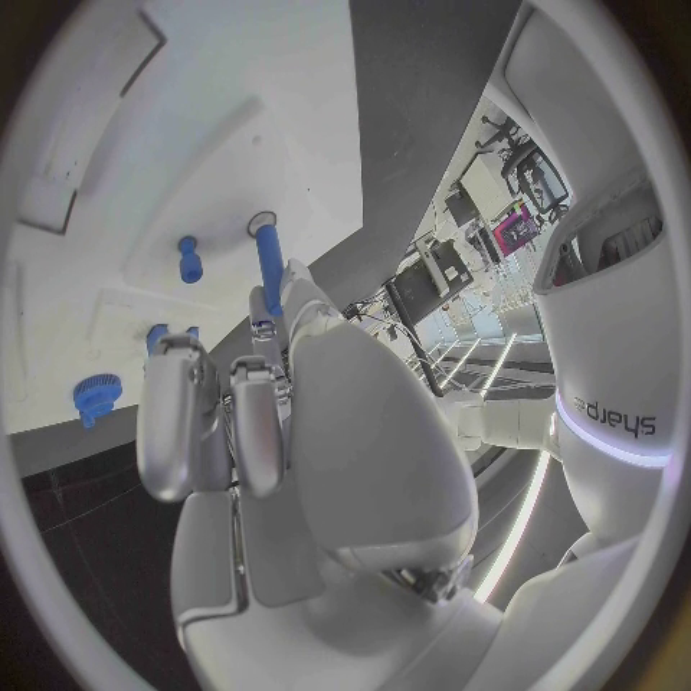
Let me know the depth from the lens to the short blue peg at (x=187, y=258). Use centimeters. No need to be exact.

about 8 centimeters

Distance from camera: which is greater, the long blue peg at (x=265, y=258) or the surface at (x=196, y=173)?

the long blue peg at (x=265, y=258)

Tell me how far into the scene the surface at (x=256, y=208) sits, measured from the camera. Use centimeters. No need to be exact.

about 11 centimeters

